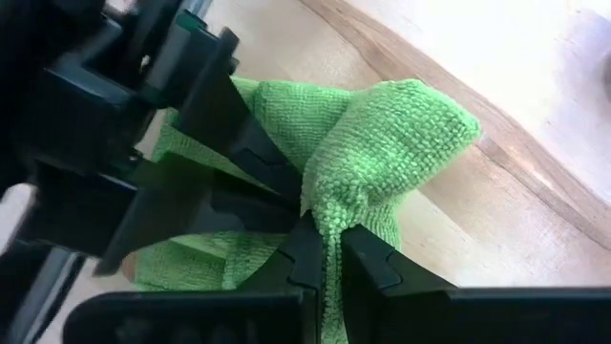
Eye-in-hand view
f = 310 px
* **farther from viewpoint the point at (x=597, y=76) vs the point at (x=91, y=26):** The point at (x=597, y=76)
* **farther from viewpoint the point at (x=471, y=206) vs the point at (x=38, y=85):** The point at (x=471, y=206)
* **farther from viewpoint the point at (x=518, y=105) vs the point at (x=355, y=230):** The point at (x=518, y=105)
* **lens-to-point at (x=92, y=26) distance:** 7.9cm
